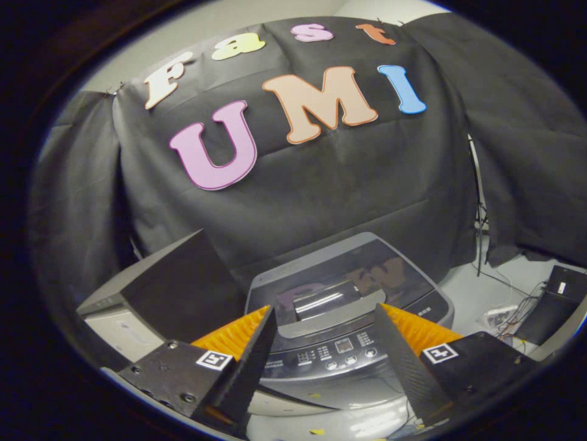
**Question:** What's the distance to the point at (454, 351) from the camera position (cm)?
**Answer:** That's 4.7 cm.

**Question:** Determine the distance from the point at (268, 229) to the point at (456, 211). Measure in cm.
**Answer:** That's roughly 78.6 cm.

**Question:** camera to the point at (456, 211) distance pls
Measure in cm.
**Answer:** About 66.1 cm from the camera.

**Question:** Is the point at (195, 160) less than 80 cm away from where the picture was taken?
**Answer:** Yes

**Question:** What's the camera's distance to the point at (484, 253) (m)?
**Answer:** I'd estimate 0.722 m.

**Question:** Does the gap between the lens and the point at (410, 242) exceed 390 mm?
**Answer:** Yes

